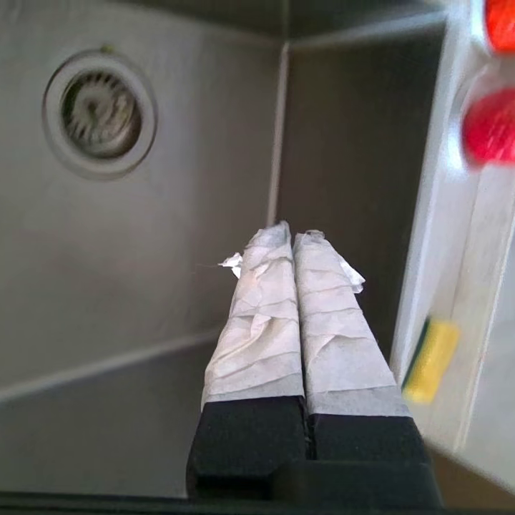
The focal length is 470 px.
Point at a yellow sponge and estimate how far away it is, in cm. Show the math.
Position in the image: (430, 361)
Edge pixels: (415, 403), (446, 320)
Apparent span = √((446 − 415)² + (403 − 320)²) = 89 px
True span ≈ 10.8 cm
Distance = focal length × true span / apparent span = 470 × 10.8 / 89 = 57.0 cm
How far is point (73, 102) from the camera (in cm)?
43.4
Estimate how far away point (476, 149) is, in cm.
46.0
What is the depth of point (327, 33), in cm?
52.1
